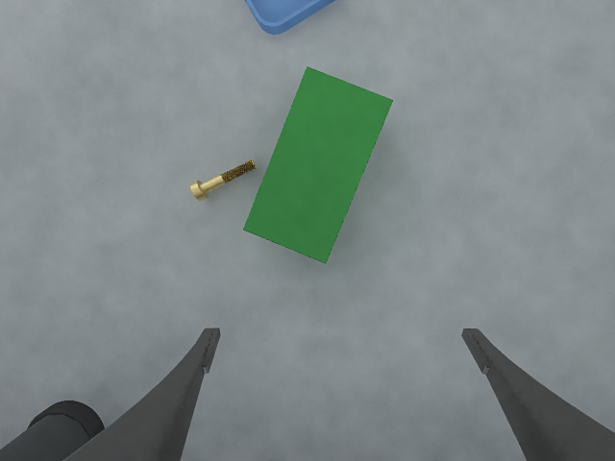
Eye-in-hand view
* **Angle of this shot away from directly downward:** 4 degrees
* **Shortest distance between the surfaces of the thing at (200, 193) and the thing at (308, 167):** 2.3 centimetres
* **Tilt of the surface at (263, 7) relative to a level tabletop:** 0 degrees
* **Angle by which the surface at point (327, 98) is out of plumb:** 90 degrees
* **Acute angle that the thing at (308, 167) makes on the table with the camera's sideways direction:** 68 degrees
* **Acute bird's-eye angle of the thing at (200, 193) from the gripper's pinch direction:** 25 degrees
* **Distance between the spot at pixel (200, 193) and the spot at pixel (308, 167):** 13.4 centimetres
